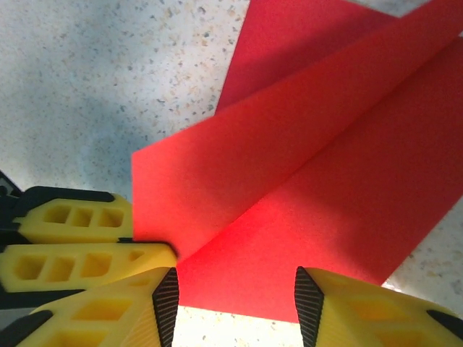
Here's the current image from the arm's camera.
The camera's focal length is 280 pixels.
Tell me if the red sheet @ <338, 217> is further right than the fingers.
Yes
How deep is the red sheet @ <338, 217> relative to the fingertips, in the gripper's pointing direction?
About 1.7 cm, forward only.
